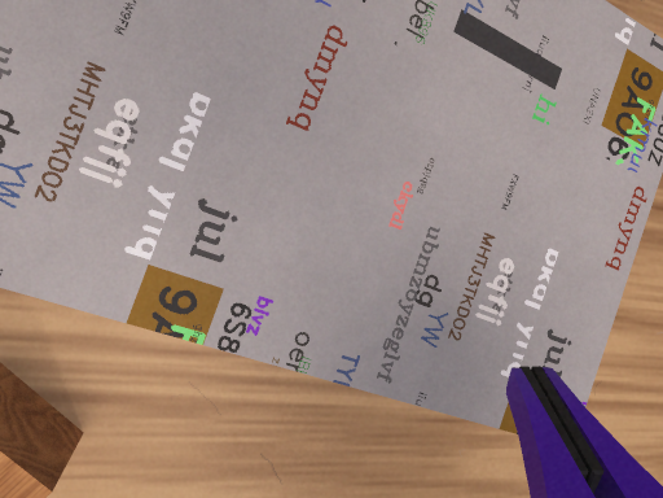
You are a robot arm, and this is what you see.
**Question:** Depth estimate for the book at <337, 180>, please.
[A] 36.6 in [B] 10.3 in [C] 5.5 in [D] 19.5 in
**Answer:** C

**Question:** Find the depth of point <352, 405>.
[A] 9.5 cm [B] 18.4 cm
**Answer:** B

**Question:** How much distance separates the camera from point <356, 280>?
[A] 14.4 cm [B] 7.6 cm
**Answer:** A

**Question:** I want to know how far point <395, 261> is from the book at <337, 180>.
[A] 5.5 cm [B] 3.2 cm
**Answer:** B

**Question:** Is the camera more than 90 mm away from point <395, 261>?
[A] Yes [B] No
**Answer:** A

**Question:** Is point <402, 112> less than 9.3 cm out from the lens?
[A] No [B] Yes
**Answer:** A

